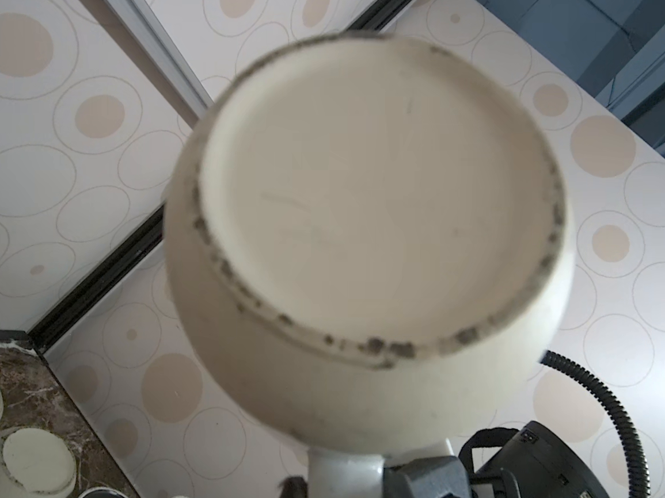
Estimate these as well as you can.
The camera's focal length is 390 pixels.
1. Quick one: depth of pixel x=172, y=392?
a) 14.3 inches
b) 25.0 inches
b
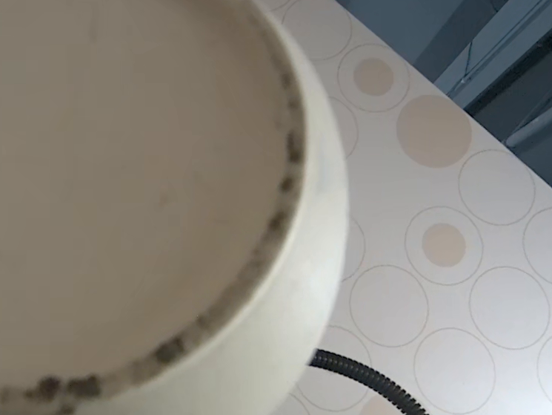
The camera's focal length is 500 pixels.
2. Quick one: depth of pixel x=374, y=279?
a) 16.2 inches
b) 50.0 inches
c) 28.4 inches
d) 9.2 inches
c
